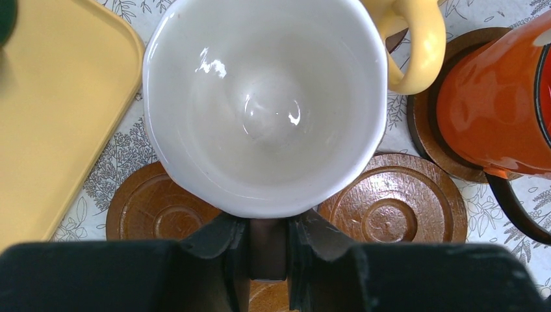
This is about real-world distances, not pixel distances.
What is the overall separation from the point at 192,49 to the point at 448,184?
19.4cm

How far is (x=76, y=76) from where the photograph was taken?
0.211 meters

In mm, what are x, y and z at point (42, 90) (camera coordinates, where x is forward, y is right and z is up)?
(212, -180, 53)

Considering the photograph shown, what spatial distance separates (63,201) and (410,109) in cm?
27.4

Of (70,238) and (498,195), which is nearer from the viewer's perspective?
(498,195)

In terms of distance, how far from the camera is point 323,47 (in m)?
0.096

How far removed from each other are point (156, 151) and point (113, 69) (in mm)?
158

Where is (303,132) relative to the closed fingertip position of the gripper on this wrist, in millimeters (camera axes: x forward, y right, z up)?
(-40, 13, 29)

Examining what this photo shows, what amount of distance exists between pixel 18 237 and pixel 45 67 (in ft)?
0.445

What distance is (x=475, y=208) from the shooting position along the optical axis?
0.695 feet

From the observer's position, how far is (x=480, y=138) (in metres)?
0.157

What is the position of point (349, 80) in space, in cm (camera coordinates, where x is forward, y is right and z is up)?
(9.6, 2.5, 2.7)

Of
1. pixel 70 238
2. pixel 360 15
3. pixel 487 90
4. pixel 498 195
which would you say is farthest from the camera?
pixel 70 238

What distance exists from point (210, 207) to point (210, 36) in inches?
5.52

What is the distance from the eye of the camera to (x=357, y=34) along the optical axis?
0.089 m

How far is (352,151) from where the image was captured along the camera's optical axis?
0.094 m

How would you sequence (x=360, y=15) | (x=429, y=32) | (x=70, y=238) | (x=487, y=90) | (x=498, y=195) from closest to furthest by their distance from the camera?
(x=360, y=15) < (x=429, y=32) < (x=487, y=90) < (x=498, y=195) < (x=70, y=238)

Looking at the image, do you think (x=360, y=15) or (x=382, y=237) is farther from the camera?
(x=382, y=237)

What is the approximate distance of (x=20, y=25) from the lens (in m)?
0.209

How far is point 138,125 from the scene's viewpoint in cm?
21.5

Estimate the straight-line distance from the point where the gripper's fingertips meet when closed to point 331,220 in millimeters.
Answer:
75

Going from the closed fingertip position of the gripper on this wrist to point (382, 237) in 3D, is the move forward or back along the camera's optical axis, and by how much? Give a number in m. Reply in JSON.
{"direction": "forward", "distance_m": 0.060}

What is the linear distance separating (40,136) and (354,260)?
26.5 centimetres

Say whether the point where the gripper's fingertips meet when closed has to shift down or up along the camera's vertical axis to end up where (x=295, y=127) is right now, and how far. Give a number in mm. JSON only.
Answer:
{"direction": "up", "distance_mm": 31}

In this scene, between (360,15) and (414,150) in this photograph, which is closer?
(360,15)

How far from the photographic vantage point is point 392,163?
0.661 feet

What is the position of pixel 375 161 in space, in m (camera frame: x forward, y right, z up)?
(0.202, 0.071, -0.002)
